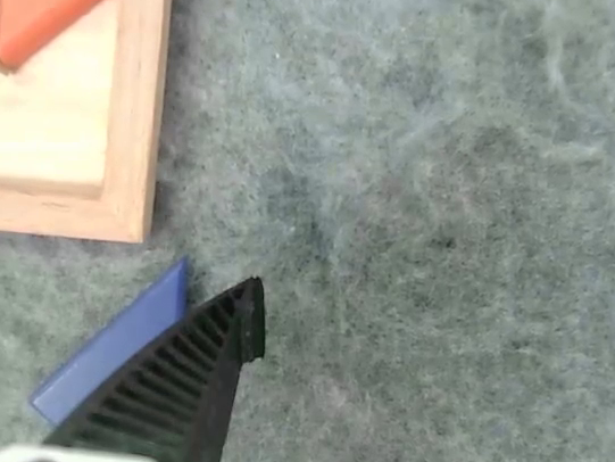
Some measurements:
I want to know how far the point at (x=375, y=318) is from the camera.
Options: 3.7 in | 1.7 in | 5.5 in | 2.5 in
5.5 in
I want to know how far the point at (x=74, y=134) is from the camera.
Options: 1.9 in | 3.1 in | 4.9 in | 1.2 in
4.9 in
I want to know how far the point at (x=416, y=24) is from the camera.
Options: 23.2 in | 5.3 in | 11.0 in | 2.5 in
5.3 in
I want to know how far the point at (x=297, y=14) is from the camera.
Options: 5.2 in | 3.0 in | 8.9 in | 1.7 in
5.2 in
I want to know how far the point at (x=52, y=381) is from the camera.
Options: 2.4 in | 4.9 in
4.9 in
